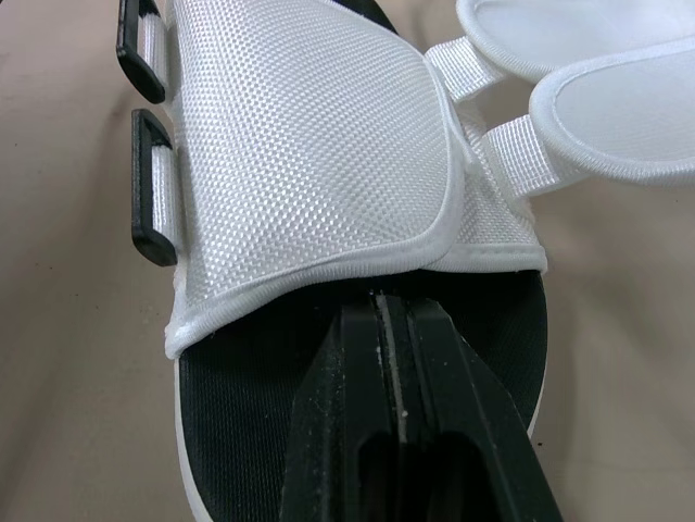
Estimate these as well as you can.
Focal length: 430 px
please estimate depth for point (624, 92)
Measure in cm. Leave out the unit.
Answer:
9.2
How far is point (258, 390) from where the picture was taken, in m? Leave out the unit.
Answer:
0.088
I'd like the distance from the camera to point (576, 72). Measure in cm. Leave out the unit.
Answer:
9.6
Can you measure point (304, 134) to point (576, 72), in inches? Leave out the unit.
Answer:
2.5
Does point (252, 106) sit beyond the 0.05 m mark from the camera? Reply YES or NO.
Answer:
YES
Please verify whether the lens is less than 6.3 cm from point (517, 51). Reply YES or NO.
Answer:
NO
